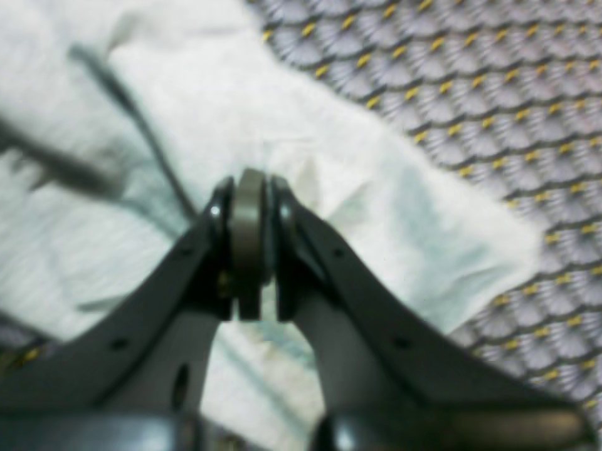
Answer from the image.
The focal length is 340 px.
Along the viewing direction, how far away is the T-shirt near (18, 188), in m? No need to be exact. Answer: 0.16 meters.
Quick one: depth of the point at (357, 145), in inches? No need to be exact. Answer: 7 inches.
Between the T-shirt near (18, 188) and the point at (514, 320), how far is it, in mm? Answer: 299 millimeters.
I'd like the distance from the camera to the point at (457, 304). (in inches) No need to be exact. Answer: 7 inches.
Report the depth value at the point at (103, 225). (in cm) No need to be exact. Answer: 16 centimeters.
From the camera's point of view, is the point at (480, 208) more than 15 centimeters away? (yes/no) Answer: Yes.
